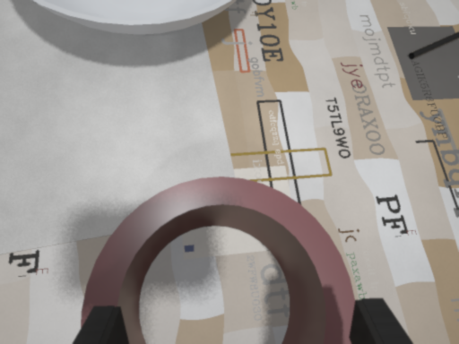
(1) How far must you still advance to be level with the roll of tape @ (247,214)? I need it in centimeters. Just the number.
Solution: 4.9
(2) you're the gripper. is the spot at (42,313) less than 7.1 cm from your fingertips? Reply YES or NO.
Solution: NO
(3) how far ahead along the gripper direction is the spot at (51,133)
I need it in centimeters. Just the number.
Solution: 10.5
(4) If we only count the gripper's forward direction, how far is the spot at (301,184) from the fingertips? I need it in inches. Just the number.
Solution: 3.9
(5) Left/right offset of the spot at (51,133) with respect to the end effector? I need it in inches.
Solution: 4.1 to the left
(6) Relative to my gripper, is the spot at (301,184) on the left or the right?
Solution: right
